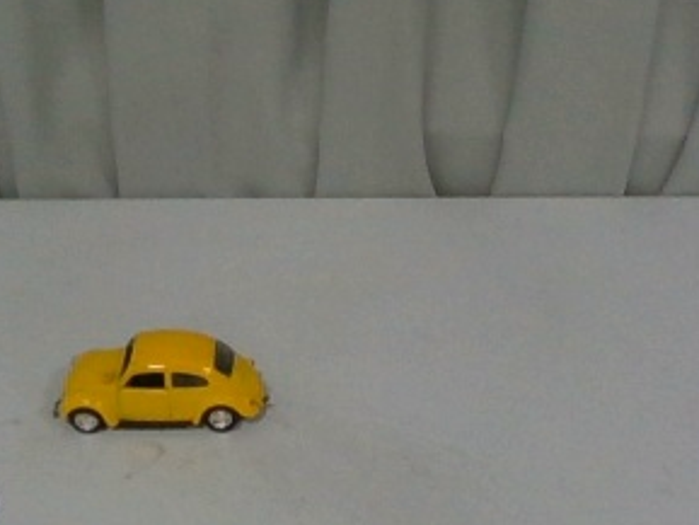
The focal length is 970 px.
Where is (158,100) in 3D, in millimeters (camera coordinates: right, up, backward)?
(-125, 106, -618)

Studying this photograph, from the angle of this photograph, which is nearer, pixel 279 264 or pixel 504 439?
pixel 504 439

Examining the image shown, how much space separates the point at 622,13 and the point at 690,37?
0.058m

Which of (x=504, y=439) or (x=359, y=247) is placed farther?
(x=359, y=247)

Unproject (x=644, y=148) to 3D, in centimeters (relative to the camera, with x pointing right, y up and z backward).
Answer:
(20.1, 7.8, -68.2)

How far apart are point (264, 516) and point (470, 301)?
0.228m

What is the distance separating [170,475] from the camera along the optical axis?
0.470 m

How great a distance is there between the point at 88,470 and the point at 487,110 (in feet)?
1.163

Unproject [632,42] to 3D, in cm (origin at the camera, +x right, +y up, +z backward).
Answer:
(17.7, 13.9, -62.1)

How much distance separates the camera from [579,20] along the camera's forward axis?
0.612m

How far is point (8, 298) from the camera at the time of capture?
0.601 metres

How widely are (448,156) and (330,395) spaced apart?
0.218 m

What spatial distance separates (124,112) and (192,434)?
0.235 metres

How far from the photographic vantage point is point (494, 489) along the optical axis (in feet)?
1.563

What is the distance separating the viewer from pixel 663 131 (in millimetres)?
674

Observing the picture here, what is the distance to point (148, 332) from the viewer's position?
48.8 centimetres

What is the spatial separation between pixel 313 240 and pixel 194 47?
6.35 inches

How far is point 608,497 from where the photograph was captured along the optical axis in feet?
1.563

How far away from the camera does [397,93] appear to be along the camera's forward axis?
63.0 cm

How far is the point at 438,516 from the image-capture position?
0.458m
